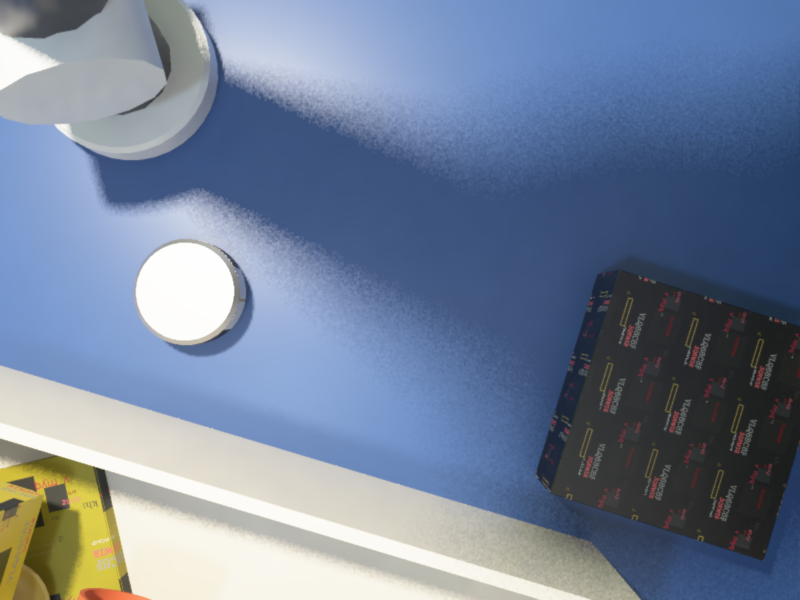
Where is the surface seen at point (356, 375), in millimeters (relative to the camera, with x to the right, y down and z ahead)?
(-36, 63, 663)

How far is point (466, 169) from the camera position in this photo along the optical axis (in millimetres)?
667

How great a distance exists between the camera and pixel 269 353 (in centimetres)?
66.3

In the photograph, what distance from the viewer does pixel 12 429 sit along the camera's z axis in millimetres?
492

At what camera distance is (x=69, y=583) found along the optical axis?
0.637 m

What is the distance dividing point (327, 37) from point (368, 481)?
1.214 feet

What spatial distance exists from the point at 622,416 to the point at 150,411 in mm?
379

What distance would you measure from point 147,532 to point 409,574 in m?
0.220

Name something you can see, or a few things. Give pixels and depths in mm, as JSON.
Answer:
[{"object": "can", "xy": [189, 292], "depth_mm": 629}]

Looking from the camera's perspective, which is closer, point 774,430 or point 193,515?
point 774,430

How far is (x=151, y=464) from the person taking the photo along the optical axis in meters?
0.501

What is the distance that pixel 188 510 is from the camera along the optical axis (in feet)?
2.157

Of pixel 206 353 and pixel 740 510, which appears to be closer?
pixel 740 510

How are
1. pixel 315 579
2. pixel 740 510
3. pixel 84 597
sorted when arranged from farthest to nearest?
pixel 315 579 → pixel 740 510 → pixel 84 597

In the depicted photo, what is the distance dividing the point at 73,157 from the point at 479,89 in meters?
0.346

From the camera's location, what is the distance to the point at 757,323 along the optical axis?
23.42 inches

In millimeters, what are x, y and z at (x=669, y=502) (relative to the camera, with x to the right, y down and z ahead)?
(201, 151, 592)

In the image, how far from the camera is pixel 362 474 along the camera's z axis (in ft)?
2.157
